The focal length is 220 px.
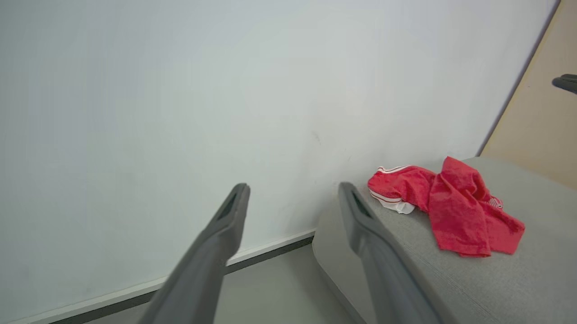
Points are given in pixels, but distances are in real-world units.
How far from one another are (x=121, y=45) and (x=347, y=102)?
0.505 m

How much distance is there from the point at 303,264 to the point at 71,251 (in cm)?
60.8

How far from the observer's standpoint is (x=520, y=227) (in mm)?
399

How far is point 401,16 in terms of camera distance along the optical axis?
563 mm

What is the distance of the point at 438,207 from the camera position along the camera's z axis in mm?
444

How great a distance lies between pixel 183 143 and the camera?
1.407ft

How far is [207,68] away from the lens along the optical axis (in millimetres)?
390

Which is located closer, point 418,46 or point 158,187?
point 158,187

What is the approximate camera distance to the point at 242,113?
46.4 cm

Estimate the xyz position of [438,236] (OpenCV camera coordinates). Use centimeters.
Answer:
(29.9, 13.1, 43.1)

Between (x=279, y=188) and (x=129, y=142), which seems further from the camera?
(x=279, y=188)

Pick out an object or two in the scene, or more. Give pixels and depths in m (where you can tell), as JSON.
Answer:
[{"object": "clothing", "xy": [450, 207], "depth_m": 0.423}, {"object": "beige panel", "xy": [541, 126]}]

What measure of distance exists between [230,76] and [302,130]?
22.3cm

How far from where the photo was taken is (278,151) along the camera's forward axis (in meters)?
0.561

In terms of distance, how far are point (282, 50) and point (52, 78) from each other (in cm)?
37.7

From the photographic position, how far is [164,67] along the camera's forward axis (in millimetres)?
356

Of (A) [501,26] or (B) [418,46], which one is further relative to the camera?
(A) [501,26]

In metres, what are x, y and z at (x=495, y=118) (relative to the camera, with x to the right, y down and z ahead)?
(1.226, -0.315, 1.256)
